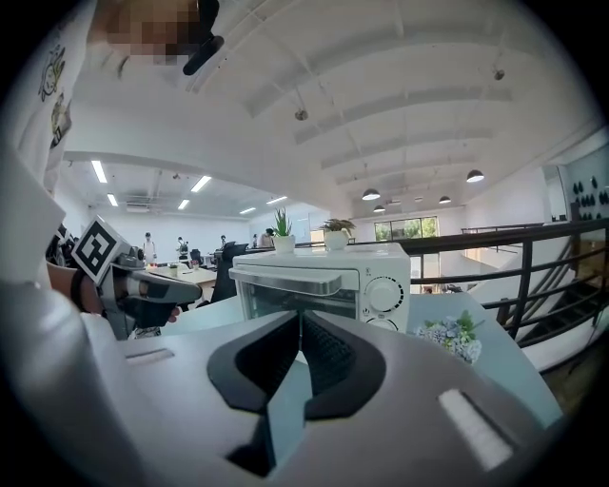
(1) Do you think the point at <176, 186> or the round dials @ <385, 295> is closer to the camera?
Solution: The round dials @ <385, 295>.
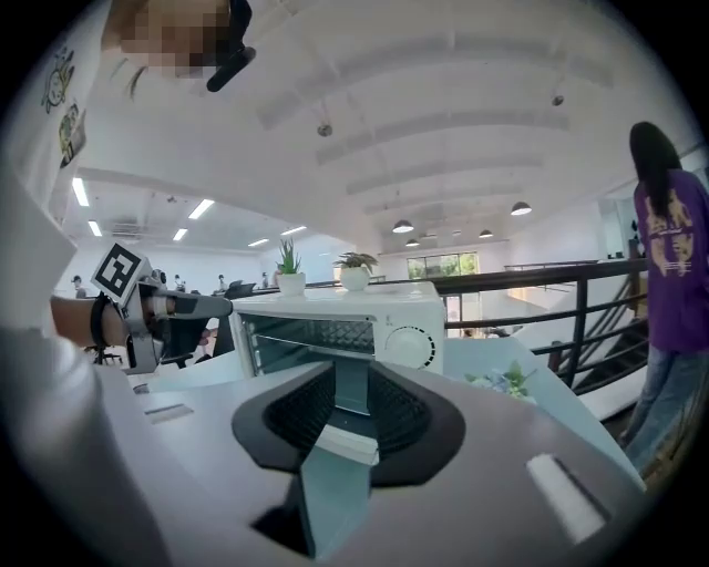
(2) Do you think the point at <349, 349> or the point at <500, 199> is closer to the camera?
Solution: The point at <349, 349>.
